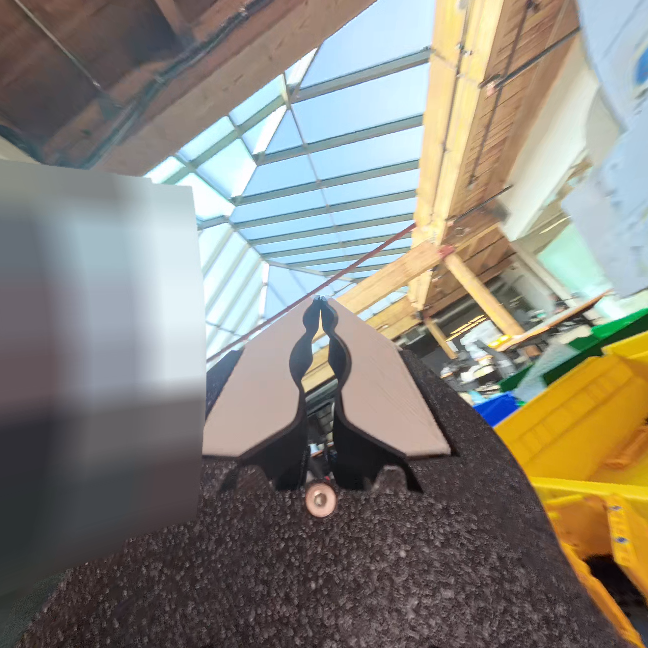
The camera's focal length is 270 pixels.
[request] From the camera, how far is the point at (x=155, y=158)? Roughly is fine.
[reply] 1.8 m.
[request] From the camera, how far is the point at (x=608, y=116)? Roughly is fine.
[reply] 0.3 m.
[request] From the camera, how far is the point at (x=533, y=126)? Roughly is fine.
[reply] 4.0 m.
[request] From the camera, how far is the point at (x=587, y=464)? Roughly is fine.
[reply] 0.3 m.
[request] From the camera, how far is the point at (x=316, y=97)? Roughly is fine.
[reply] 3.6 m.
[request] From the camera, how far is the point at (x=550, y=160)? Roughly is fine.
[reply] 4.0 m.
